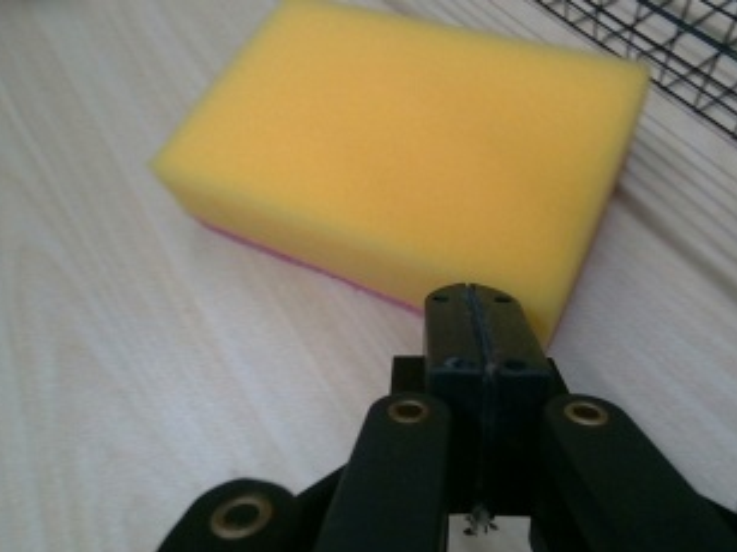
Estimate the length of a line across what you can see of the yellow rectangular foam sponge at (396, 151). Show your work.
Real span ~ 10.5 cm
Endpoints: (202, 100), (604, 206)
Apparent span = sqrt((604 - 202)**2 + (206 - 100)**2) = 416 px
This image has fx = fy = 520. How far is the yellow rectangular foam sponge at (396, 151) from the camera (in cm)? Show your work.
Depth = focal length * real span / apparent span = 520 * 10.5 / 416 = 13.1 cm
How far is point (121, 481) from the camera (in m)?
0.128
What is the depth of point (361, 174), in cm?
12.1
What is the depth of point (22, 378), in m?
0.145
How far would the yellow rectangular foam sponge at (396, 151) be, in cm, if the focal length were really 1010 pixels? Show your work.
Depth = focal length * real span / apparent span = 1010 * 10.5 / 416 = 25.5 cm
